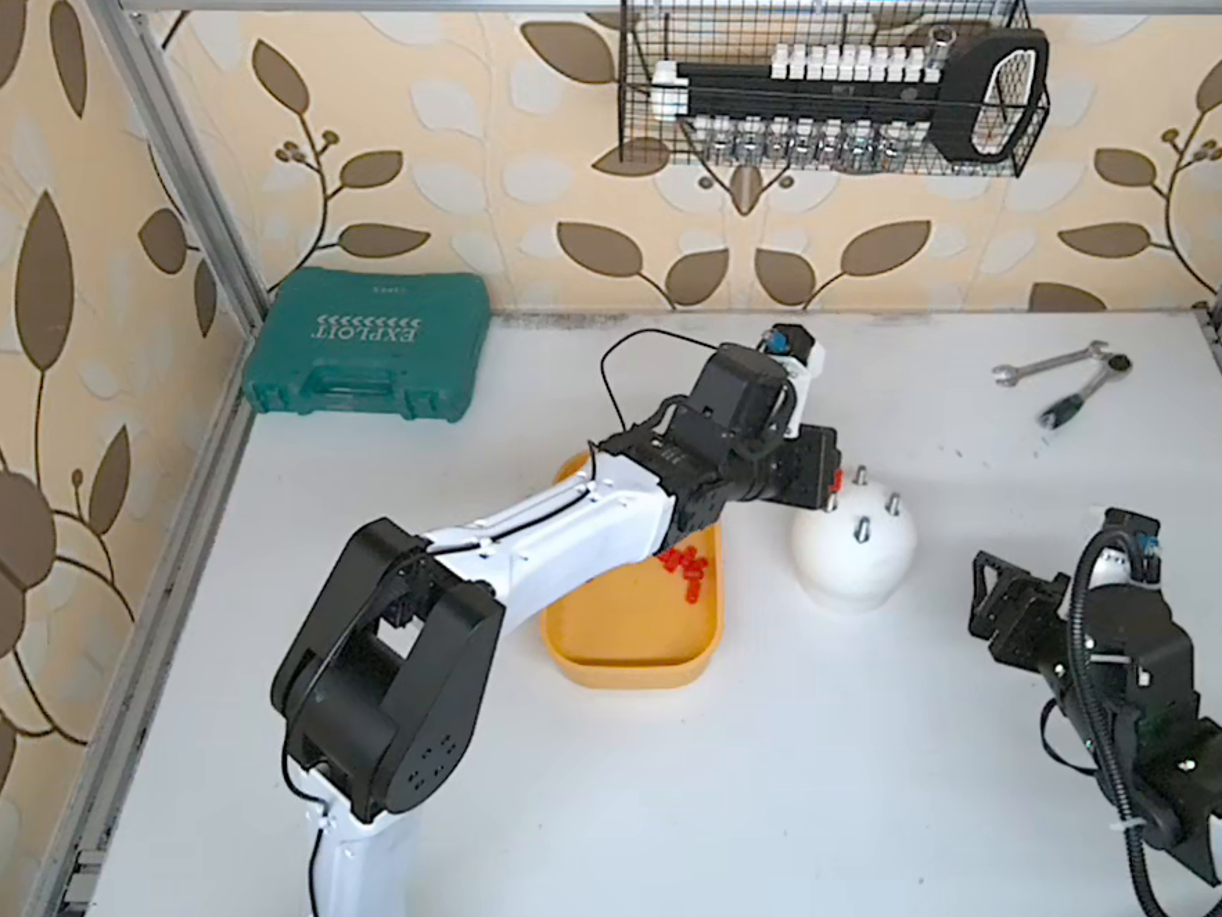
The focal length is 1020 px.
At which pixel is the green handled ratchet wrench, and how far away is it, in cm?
(1059, 412), 111.5 cm
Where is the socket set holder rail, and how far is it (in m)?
(971, 93), 0.852 m
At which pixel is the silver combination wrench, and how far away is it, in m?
(1007, 373), 1.169 m
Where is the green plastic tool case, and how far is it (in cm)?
(330, 342), 113.9 cm
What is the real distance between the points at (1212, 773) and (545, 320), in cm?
85.4
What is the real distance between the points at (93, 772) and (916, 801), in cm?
74.0
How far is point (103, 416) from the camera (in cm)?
97.7
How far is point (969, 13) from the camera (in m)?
0.94
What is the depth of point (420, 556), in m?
0.54
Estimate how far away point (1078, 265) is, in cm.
121.4
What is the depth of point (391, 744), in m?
0.50
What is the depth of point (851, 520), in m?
0.91
